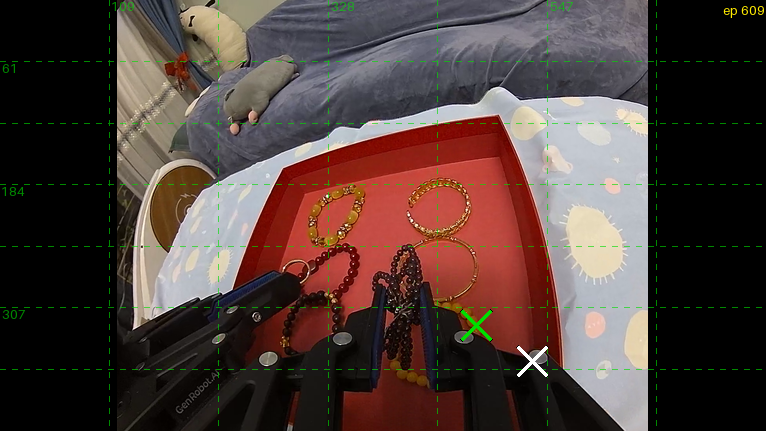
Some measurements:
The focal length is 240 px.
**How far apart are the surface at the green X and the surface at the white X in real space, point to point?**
3.4 inches

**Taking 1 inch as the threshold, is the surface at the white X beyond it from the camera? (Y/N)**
Y

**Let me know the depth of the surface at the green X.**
5.4 inches

